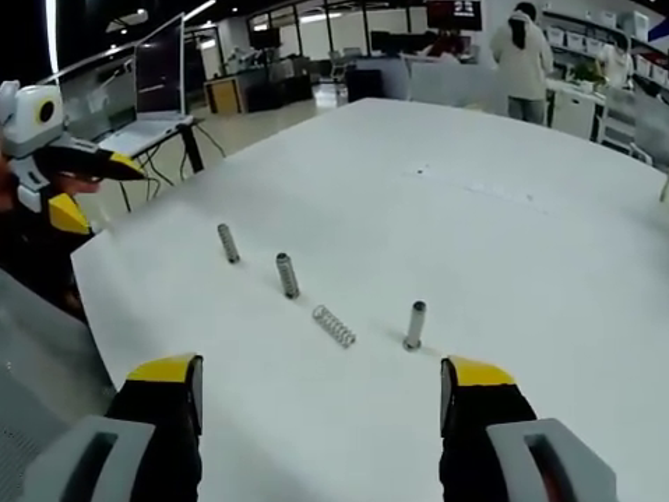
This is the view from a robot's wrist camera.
Let me check the distance from pixel 242,223 to pixel 119,31. Use feet.
=> ~21.3 feet
When you look at this picture and think about how far things are from the camera, which would you say is nearer, pixel 90,62 or pixel 411,230?
=> Pixel 411,230
How far off is pixel 119,31 from whoever took this picture? Use feet.
=> ~11.1 feet
I want to know how far pixel 242,223 is from the camera. Use feet.
=> ~1.5 feet
Would pixel 252,80 be more than 6 feet from the camera in this shot? Yes or no?
=> Yes
What depth does the camera see pixel 351,432 at? Use feet.
=> ~0.7 feet
From this vantage point, how far off is pixel 215,25? Use feet.
=> ~14.7 feet
